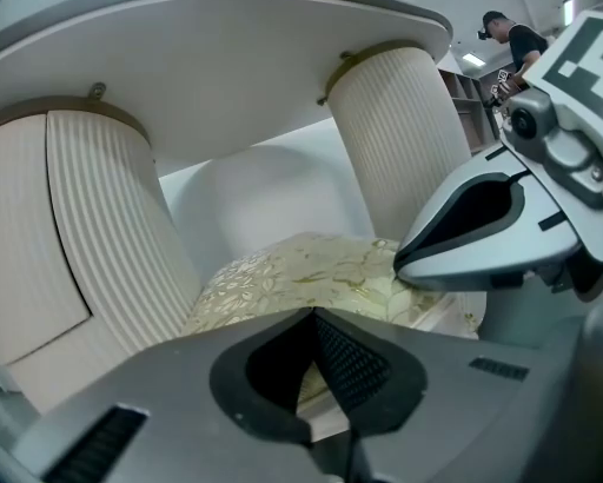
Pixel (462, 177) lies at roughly 8.9 cm from the camera.
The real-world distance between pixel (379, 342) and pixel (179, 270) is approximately 28.8 cm.
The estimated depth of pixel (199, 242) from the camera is 58.8 cm.
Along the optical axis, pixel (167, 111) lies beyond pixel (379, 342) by 16.0 cm.
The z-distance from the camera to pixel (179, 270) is 25.1 cm.
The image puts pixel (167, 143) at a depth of 32.5 cm.
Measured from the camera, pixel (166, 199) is 53.7 cm away.
